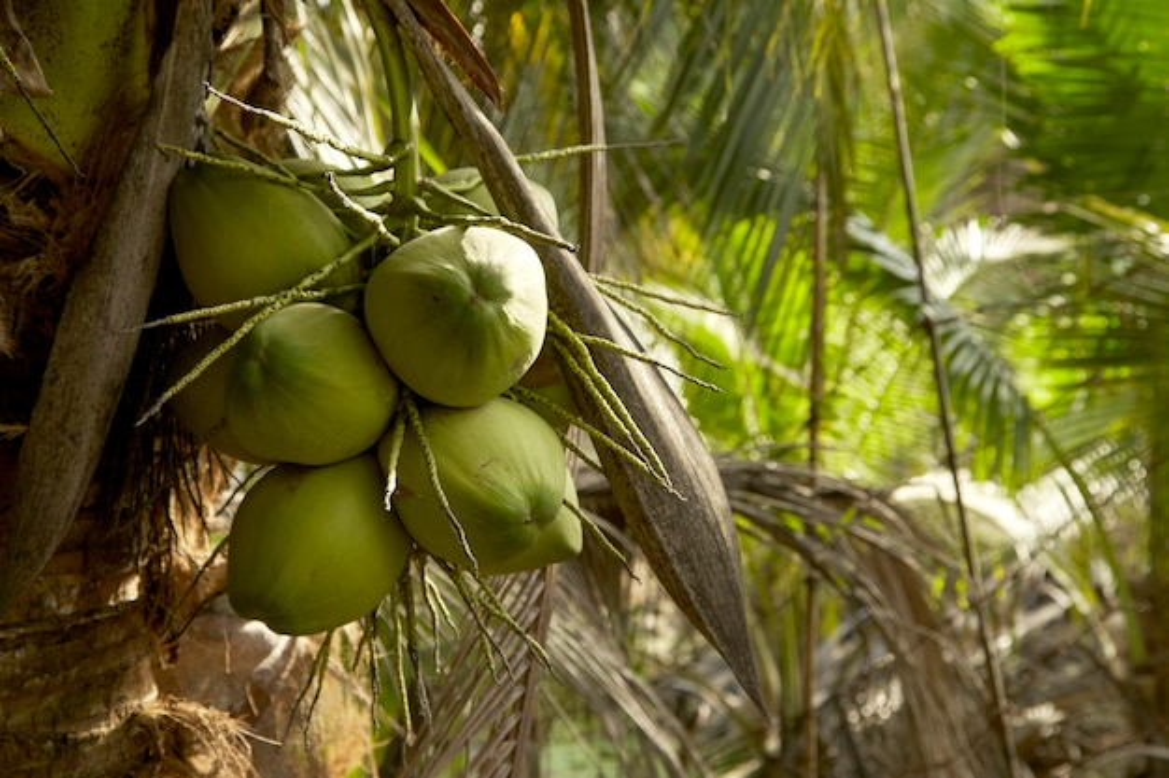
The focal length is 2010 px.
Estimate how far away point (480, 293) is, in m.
2.023
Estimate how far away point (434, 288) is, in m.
2.018
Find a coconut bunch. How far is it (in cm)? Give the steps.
Position in the image: (366, 389)
Endpoints: (269, 168), (445, 564)
Apparent size = √((445 - 269)² + (564 - 168)²) = 433 px
Real size ≈ 44.6 cm
Depth = focal length · real size / apparent size = 2010 · 44.6 / 433 = 207.0 cm
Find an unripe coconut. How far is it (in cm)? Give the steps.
Position in the image: (251, 237)
Endpoints: (170, 219), (359, 267)
Apparent size = √((359 - 170)² + (267 - 219)²) = 195 px
Real size ≈ 20.7 cm
Depth = focal length · real size / apparent size = 2010 · 20.7 / 195 = 213.4 cm
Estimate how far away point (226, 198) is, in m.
2.147
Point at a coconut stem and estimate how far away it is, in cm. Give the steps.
Position in the image: (256, 319)
Endpoints: (135, 422), (376, 234)
Apparent size = √((376 - 135)² + (422 - 234)²) = 306 px
Real size ≈ 30.9 cm
Depth = focal length · real size / apparent size = 2010 · 30.9 / 306 = 203.0 cm
